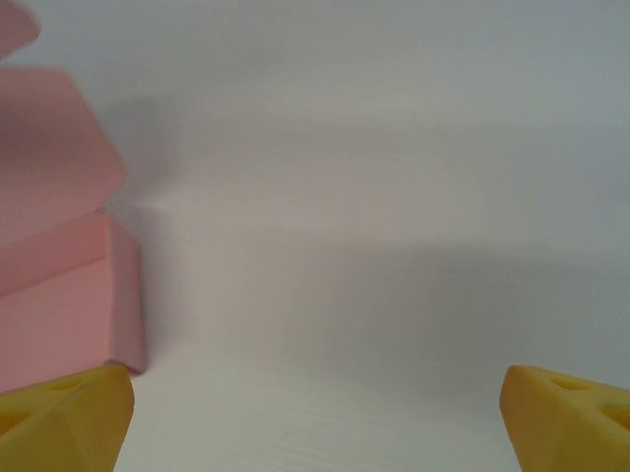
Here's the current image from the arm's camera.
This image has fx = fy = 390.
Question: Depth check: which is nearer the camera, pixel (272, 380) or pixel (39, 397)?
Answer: Pixel (39, 397).

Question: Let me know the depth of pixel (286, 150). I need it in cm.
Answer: 30.4 cm.

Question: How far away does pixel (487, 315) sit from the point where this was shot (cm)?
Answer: 21.3 cm.

